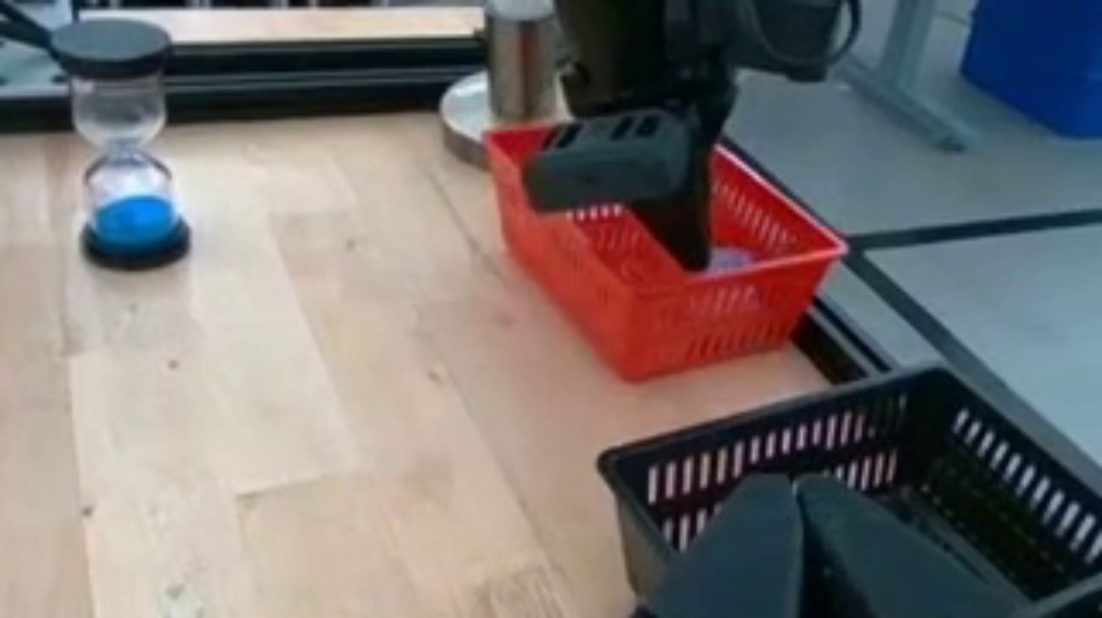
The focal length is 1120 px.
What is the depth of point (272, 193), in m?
0.566
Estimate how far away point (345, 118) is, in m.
0.652
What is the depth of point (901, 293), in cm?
223.9
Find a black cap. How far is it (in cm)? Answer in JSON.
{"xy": [108, 49], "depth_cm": 45.0}
